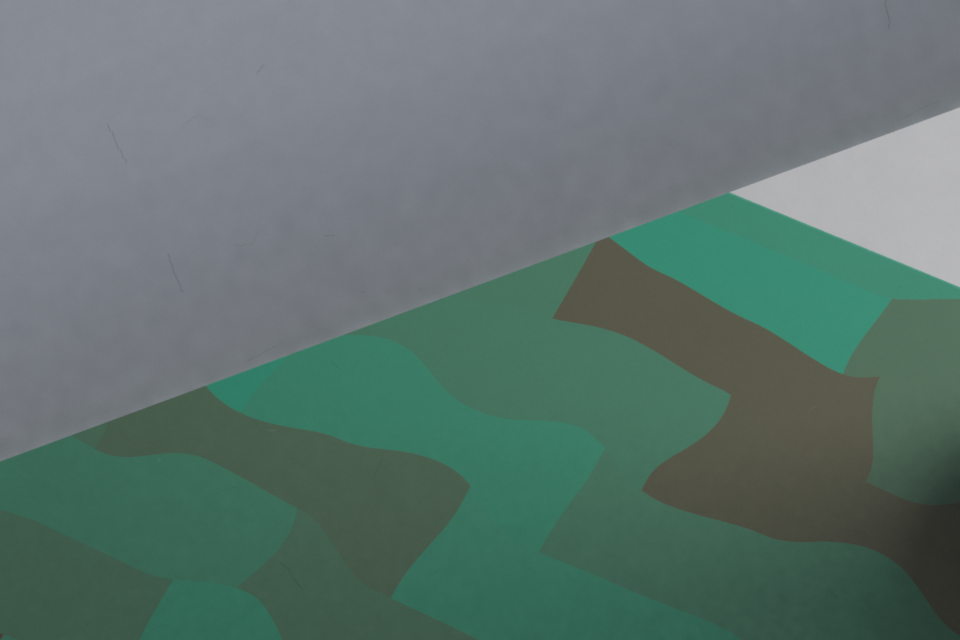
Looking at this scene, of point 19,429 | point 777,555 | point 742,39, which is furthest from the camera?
point 777,555

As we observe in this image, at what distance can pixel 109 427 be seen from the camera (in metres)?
0.622

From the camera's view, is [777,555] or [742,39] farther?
[777,555]

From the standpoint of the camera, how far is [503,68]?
0.209m

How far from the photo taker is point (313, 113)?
0.688ft

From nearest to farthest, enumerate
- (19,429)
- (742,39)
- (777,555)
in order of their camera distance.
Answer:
(742,39) < (19,429) < (777,555)

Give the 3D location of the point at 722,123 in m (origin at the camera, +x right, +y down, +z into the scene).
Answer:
(0.029, -0.024, 0.218)

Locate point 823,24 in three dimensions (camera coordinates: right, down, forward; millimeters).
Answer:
(40, -35, 211)

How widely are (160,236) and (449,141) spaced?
1.43 inches

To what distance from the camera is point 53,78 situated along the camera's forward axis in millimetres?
212

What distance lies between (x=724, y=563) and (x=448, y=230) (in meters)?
0.394

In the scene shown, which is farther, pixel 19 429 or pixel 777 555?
pixel 777 555

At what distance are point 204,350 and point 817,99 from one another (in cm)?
8.2

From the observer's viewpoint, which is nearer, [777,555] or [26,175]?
[26,175]

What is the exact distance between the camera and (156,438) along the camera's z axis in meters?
0.620

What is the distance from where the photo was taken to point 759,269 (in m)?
0.647

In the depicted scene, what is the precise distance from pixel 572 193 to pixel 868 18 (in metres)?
0.041

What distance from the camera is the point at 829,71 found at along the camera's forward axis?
0.216m

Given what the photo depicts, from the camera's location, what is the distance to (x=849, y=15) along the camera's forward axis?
211mm

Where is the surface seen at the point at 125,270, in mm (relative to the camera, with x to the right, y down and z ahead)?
(-43, -6, 216)

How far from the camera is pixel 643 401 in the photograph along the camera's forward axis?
0.623 meters

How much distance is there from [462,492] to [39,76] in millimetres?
408
